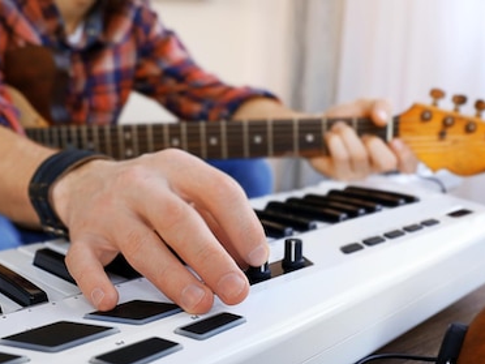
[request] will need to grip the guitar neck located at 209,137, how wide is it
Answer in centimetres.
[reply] 4.5 cm
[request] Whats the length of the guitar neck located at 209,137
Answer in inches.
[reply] 17.6 in
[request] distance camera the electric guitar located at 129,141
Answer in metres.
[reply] 0.922 m
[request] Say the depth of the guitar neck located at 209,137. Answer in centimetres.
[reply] 91.4 cm
